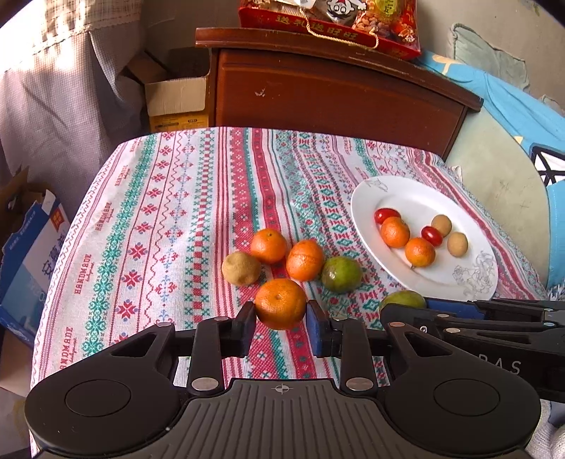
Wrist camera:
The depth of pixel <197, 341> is 8 centimeters.
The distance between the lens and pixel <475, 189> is 39 centimeters.
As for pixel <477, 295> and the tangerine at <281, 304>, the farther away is pixel <477, 295>.
